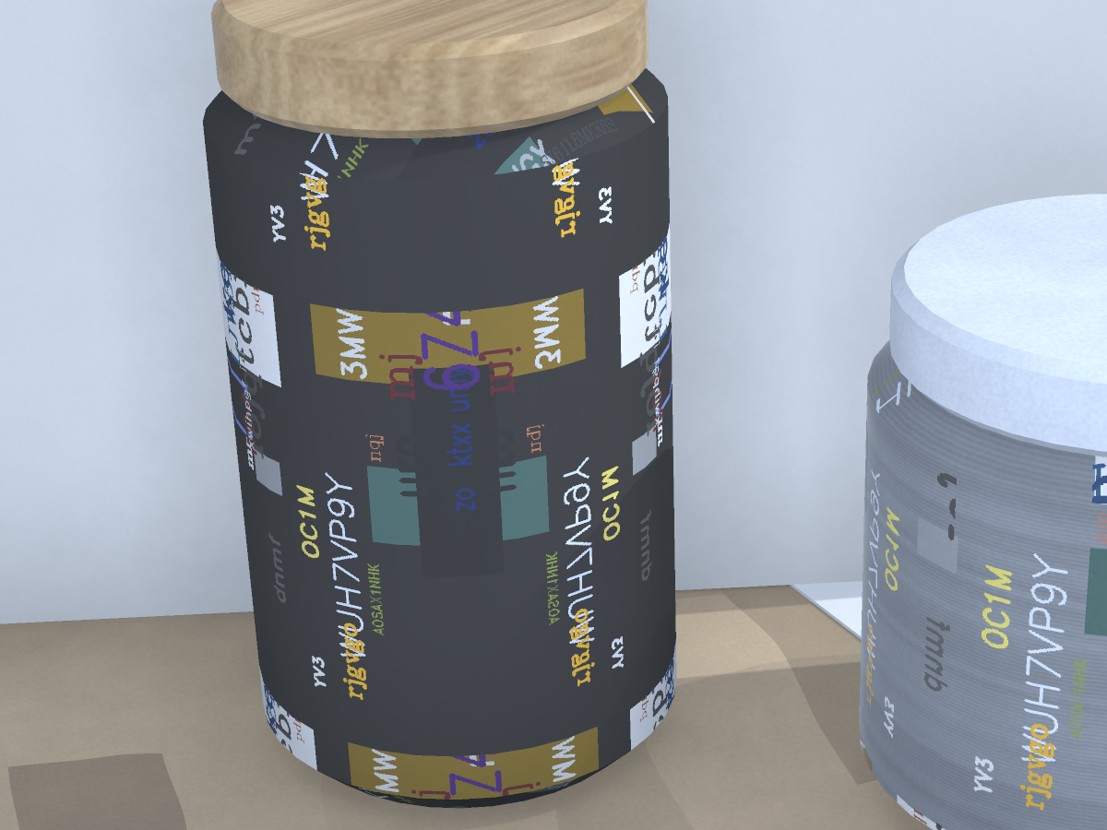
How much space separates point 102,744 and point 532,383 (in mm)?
121

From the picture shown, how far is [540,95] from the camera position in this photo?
35.8 centimetres

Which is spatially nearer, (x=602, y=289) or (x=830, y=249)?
(x=602, y=289)

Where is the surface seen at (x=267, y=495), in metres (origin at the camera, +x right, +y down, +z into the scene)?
(-0.049, 0.014, 0.395)

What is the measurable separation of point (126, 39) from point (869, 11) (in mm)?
136

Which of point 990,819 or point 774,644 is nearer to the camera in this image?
point 990,819

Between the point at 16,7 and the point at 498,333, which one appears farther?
the point at 16,7

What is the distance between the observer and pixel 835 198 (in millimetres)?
443

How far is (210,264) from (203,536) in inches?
2.32

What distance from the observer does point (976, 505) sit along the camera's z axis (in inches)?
14.10

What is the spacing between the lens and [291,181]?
1.187 ft

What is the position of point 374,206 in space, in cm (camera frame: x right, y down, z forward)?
(-2.8, -3.2, 35.8)

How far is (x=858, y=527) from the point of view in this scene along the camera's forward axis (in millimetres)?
473

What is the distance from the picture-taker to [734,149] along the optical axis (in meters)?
0.44

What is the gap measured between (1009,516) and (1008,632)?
0.02 metres

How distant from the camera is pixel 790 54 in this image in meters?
0.43

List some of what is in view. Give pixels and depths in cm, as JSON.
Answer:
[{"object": "jar", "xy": [450, 384], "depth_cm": 37.0}]

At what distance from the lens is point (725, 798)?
1.349 feet
